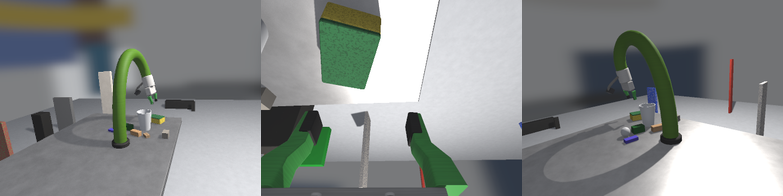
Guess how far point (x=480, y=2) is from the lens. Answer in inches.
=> 39.4 inches
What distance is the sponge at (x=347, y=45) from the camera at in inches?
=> 6.5 inches
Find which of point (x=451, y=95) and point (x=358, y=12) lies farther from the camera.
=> point (x=451, y=95)
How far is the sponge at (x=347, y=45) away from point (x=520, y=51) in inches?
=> 63.9 inches
